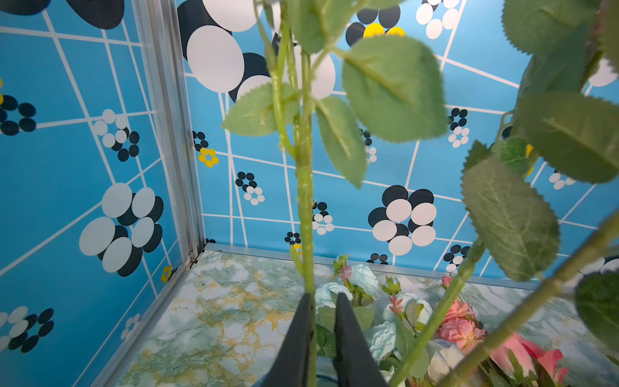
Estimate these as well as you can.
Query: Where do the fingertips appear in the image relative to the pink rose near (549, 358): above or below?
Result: above
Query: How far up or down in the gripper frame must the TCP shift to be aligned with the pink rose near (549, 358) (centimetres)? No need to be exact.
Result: 27 cm down
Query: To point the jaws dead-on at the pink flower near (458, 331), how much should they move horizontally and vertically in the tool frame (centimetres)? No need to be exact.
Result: 22 cm right, then 27 cm down
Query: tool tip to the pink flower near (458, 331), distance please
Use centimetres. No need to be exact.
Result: 37 cm
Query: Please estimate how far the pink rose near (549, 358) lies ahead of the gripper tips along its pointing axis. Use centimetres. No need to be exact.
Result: 11 cm
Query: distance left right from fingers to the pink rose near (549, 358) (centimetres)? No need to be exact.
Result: 34 cm right
